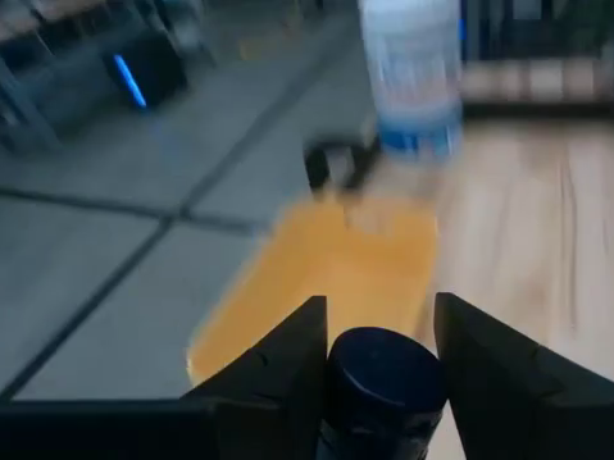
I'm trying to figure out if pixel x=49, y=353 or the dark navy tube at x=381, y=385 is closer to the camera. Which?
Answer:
The dark navy tube at x=381, y=385
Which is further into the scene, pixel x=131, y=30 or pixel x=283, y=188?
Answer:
Pixel x=131, y=30
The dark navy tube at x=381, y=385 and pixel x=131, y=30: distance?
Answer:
About 4.10 metres
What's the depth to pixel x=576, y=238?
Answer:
About 0.38 metres
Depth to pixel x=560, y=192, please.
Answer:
About 0.44 metres
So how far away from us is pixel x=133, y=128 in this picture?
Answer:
About 3.30 metres
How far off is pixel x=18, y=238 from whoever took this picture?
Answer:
About 2.48 metres
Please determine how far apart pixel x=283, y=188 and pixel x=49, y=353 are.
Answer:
About 1.23 metres
